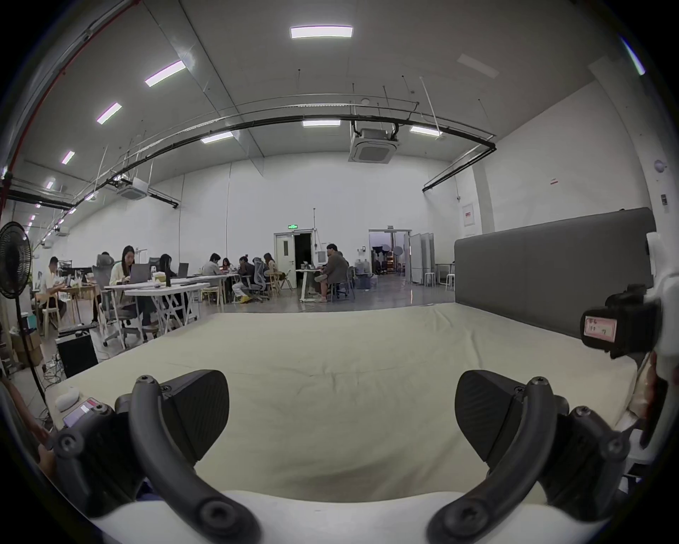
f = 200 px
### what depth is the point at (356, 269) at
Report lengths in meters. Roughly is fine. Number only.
6.9

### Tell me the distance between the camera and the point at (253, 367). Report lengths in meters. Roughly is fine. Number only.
0.6

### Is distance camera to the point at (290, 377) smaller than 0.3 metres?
No.

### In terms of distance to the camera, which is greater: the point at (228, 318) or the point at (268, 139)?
point at (268, 139)

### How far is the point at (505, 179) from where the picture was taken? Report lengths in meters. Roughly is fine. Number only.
5.3

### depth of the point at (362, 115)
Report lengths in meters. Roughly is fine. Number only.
3.2

